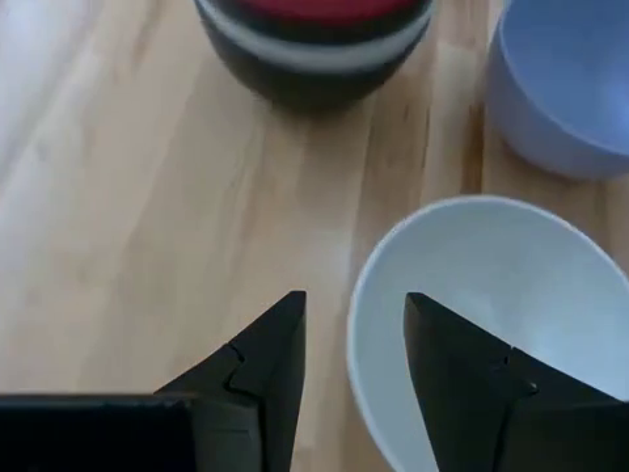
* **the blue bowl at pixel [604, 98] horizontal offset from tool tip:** 20.3 cm right
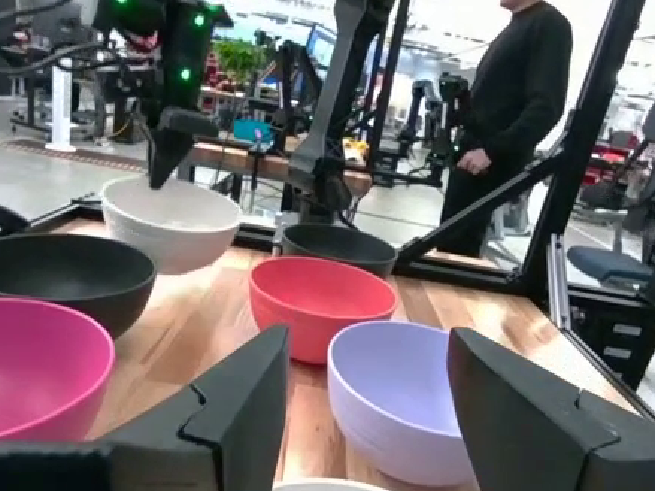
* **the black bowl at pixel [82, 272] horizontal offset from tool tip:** 25.9 cm left
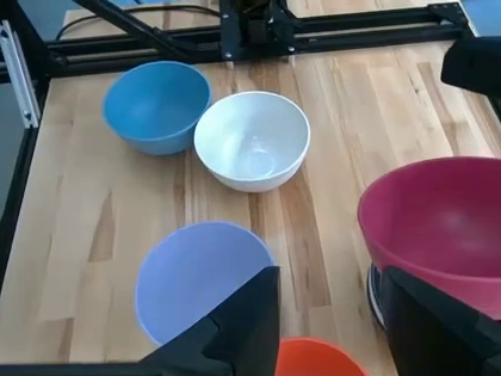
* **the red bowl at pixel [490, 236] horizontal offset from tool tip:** 15.0 cm right
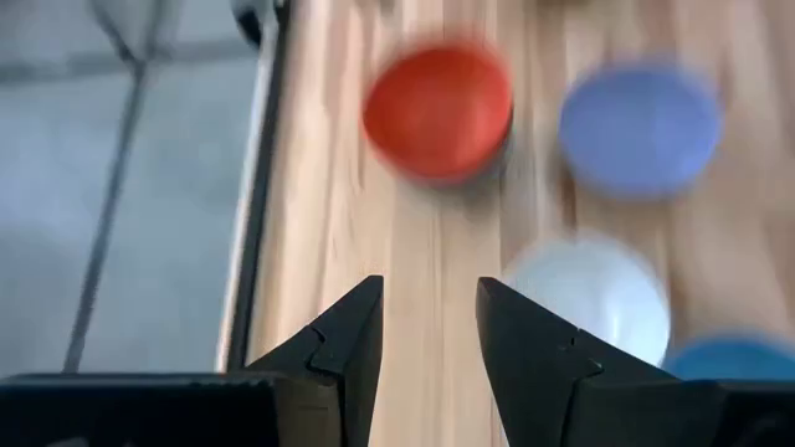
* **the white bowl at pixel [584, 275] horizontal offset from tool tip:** 19.0 cm right
